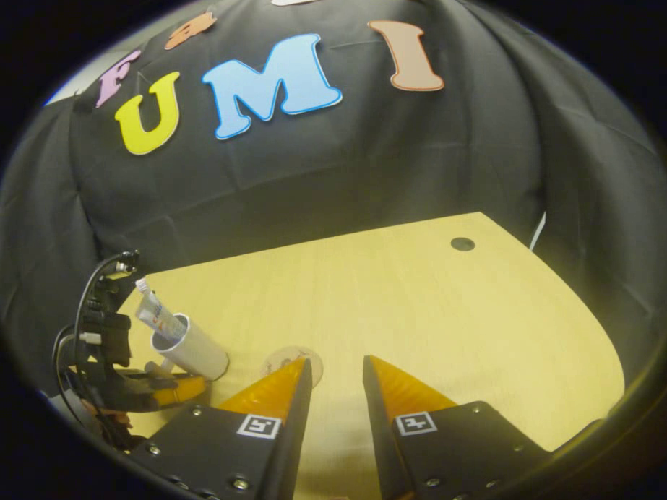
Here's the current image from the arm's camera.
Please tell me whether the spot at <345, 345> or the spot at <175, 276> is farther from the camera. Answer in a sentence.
That's the spot at <175, 276>.
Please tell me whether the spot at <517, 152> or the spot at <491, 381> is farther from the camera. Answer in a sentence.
That's the spot at <517, 152>.
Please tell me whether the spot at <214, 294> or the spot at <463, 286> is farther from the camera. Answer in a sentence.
That's the spot at <214, 294>.
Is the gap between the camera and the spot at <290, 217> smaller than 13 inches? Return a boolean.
false
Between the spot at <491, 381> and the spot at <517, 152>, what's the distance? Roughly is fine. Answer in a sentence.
I get 26 inches.
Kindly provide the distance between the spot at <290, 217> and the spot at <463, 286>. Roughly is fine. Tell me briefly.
19 inches or so.
